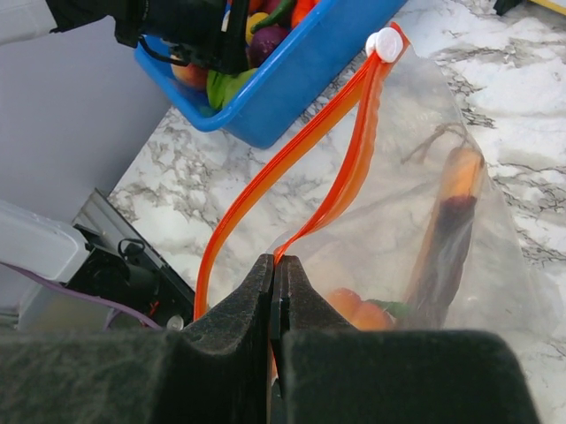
Point (x=527, y=320) — depth? Round it. Estimated at 0.33 m.
Can you tell how far point (x=232, y=56) is from the camera? Round it. It's 0.50 m away.
Tell me how far into the scene point (x=252, y=90) sits, measured from the camera. Round it. It's 0.46 m away.
